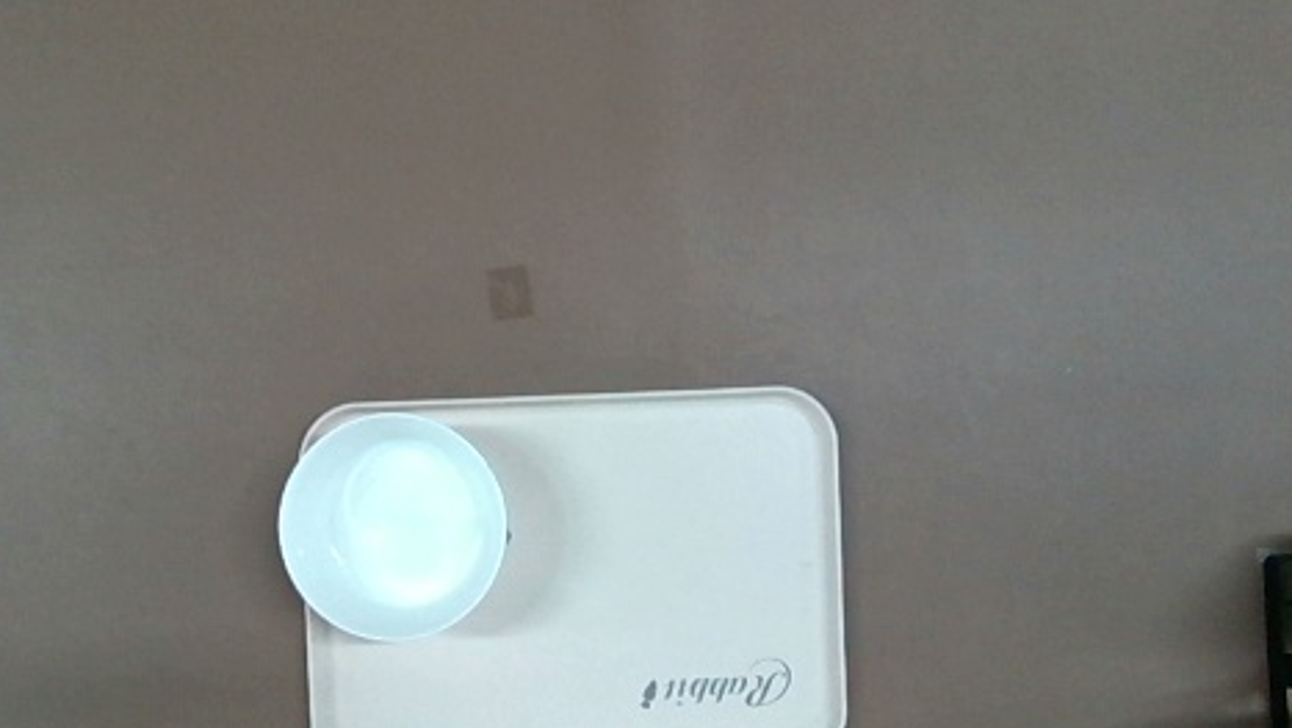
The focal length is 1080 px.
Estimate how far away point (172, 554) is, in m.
0.61
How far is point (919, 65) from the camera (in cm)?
61.6
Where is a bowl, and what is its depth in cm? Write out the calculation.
Position in the image: (394, 519)
Opposite edges: (391, 413), (391, 640)
Apparent size = 640 − 413 = 227 px
Physical size ≈ 12.3 cm
Distance = focal length × physical size ÷ apparent size = 1080 × 12.3 ÷ 227 = 58.5 cm
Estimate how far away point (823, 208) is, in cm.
61.6
